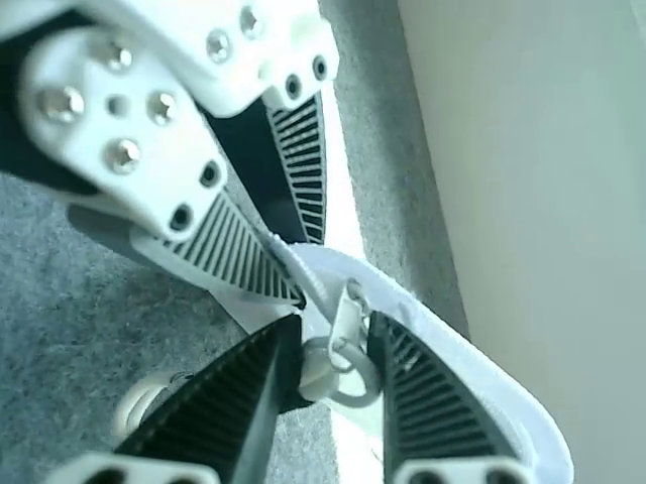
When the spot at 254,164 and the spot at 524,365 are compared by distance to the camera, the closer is the spot at 254,164.
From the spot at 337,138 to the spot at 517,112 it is 0.227 m.
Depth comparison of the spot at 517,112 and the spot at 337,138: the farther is the spot at 517,112.
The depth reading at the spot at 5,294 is 0.213 m.
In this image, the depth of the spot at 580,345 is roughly 0.464 m.
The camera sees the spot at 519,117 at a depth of 0.507 m.
